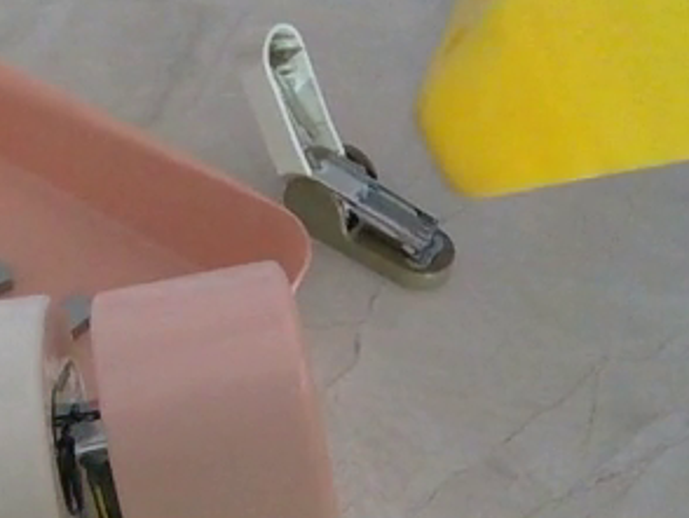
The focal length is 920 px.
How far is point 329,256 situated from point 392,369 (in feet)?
0.177

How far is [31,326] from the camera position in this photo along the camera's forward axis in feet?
0.214

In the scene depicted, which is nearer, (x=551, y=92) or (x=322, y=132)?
(x=551, y=92)

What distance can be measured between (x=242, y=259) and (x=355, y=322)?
0.153ft

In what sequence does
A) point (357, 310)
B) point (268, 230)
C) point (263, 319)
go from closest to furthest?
point (263, 319) < point (268, 230) < point (357, 310)

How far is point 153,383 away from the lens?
0.063 meters

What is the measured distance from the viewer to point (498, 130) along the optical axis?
0.419 ft

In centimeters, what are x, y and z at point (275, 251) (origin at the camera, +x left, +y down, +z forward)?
(2.4, -0.2, 31.4)

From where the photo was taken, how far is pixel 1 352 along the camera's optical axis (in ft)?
0.204

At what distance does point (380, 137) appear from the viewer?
1.326 ft

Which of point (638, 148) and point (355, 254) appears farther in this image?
point (355, 254)

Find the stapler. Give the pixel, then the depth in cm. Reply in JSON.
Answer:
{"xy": [174, 488], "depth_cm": 6.2}

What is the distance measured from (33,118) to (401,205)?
141mm

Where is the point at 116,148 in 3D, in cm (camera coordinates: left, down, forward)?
(8.2, -3.9, 32.7)

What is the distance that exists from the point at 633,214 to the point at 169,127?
193 millimetres

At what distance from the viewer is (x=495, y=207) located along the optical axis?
0.385 meters

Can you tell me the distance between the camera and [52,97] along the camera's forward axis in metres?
0.330

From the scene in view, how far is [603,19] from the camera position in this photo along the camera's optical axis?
0.429ft
